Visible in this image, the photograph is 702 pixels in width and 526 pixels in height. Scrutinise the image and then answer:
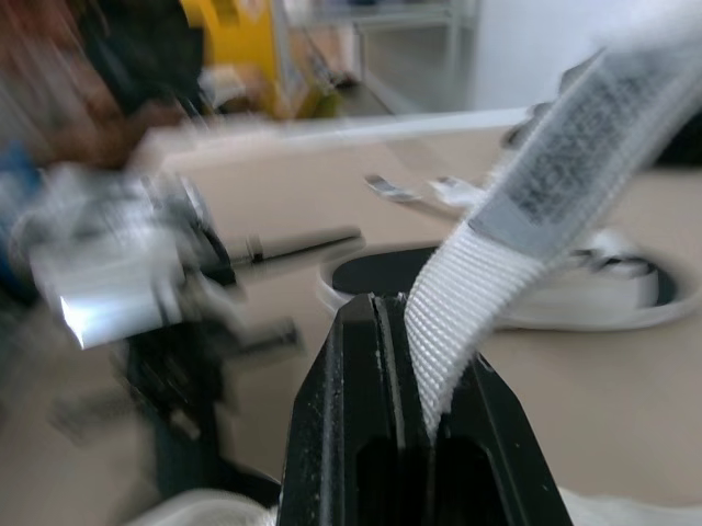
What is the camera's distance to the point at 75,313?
0.13m

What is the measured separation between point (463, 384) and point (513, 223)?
0.03 m

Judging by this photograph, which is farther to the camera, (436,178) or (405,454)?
(436,178)

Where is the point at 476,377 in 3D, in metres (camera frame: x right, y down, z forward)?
(0.019, 0.016, 0.063)

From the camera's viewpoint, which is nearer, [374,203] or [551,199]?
[551,199]

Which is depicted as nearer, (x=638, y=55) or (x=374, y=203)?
(x=638, y=55)

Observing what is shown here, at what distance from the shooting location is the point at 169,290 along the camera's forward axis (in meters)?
0.15

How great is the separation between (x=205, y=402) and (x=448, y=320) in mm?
139

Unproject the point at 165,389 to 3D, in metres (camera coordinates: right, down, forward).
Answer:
(-0.074, 0.048, 0.167)

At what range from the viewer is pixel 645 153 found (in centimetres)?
6.6

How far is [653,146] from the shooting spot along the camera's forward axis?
66 millimetres

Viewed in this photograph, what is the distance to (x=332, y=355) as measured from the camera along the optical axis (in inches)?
2.58

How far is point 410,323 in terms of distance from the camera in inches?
2.68

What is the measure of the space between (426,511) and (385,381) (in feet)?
0.06

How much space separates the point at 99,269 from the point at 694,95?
161 mm

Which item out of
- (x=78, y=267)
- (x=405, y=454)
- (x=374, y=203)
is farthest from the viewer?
(x=374, y=203)

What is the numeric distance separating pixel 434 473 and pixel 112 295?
0.12 meters

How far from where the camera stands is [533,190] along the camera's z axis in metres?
0.06

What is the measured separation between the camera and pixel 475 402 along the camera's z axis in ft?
0.20

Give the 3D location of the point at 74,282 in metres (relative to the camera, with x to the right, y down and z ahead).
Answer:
(-0.091, 0.004, 0.138)

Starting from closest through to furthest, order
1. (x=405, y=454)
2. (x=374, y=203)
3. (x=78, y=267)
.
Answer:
(x=405, y=454) < (x=78, y=267) < (x=374, y=203)

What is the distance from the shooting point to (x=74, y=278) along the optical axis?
0.455ft
